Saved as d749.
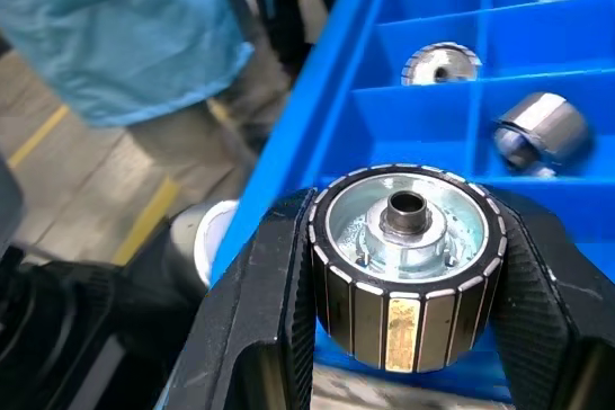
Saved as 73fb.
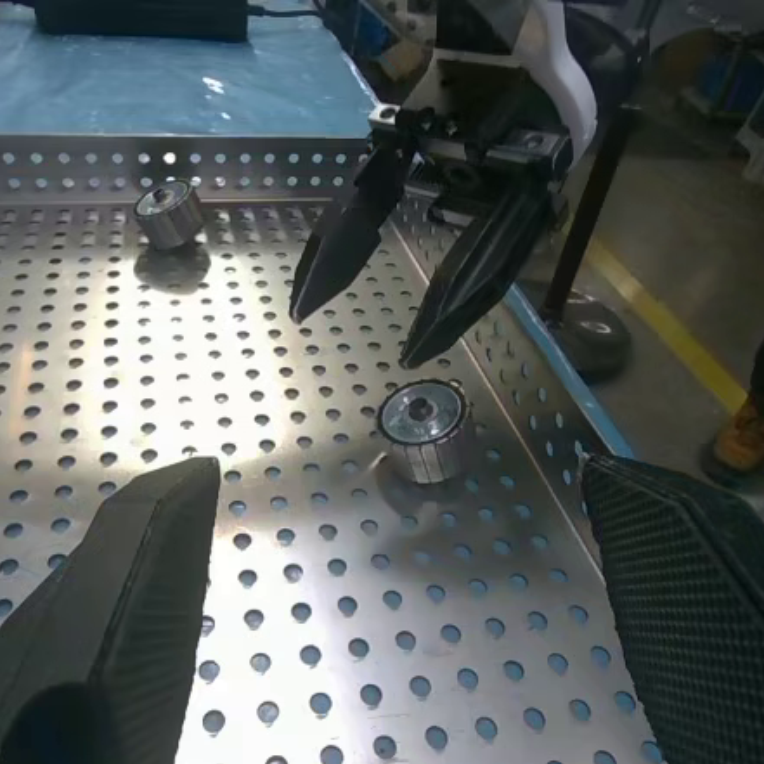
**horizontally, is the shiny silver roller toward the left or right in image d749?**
Right.

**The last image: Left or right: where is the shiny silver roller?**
Left.

